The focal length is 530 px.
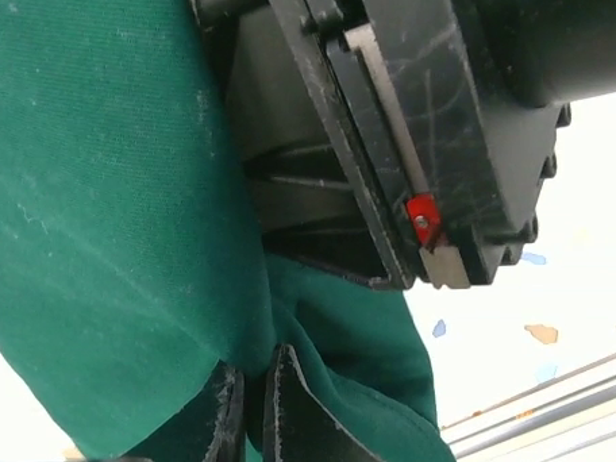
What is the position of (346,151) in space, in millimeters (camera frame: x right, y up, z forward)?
(6, 13, 90)

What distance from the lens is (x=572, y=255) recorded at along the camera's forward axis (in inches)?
8.97

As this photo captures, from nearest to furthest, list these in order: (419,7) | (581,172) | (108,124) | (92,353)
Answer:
(419,7), (108,124), (92,353), (581,172)

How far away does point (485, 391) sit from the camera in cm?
26.7

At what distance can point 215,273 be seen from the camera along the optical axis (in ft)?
0.377

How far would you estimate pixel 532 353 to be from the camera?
10.01 inches

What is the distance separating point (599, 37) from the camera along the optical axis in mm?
67

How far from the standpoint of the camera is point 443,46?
6.5 cm

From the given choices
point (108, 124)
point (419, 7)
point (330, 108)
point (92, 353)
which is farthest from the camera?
point (92, 353)

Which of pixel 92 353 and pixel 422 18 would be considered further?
pixel 92 353

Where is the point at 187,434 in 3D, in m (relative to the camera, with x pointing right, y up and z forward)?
(-0.020, -0.034, 0.085)

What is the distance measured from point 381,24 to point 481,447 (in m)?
0.279

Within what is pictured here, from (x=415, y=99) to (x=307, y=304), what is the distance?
0.117 m

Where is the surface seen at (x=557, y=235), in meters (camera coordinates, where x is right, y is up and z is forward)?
(0.105, -0.002, 0.224)

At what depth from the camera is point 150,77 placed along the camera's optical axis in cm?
10.2

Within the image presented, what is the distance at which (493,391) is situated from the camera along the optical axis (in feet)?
0.876

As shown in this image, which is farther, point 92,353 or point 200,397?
point 92,353

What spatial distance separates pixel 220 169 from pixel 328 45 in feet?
0.139

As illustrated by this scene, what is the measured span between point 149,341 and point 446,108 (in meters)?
0.121

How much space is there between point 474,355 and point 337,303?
0.346 feet

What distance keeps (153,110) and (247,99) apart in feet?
0.066

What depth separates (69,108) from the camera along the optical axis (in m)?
0.110

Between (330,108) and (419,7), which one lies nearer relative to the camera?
(419,7)
